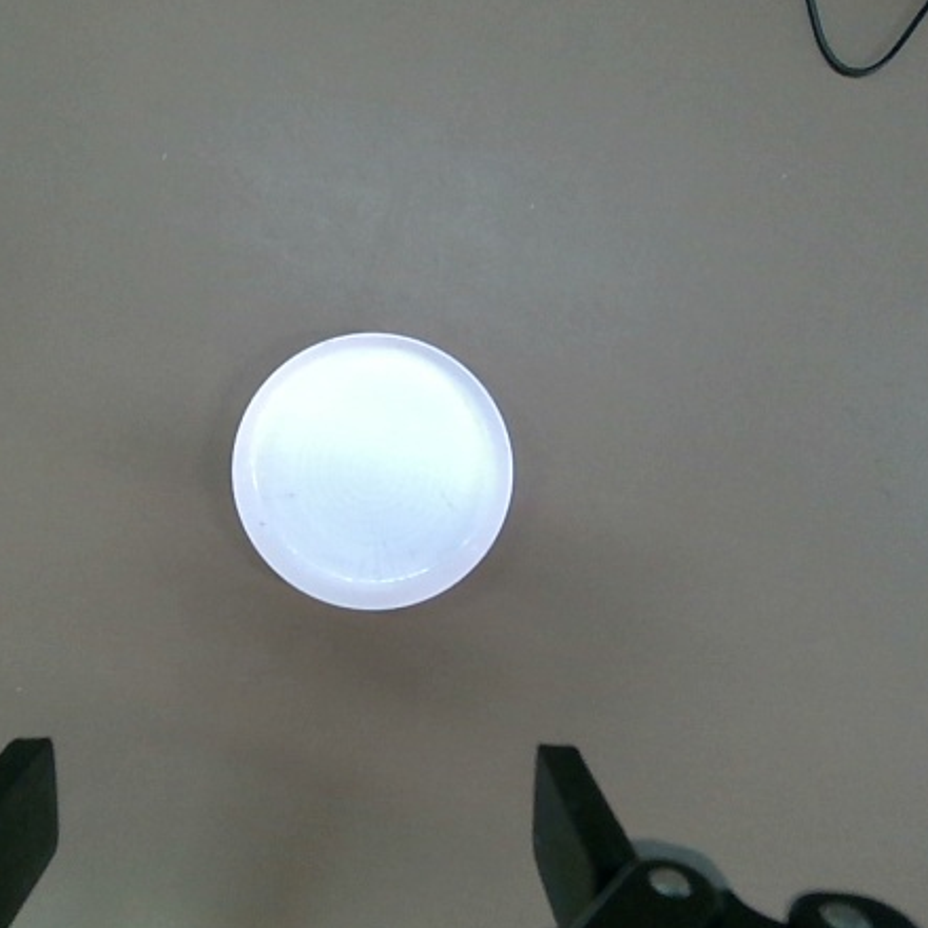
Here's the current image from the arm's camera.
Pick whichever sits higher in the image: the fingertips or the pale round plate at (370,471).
the pale round plate at (370,471)
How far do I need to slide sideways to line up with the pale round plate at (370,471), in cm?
2.3cm right
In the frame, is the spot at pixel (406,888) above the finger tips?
no
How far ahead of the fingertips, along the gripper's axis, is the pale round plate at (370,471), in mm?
395mm
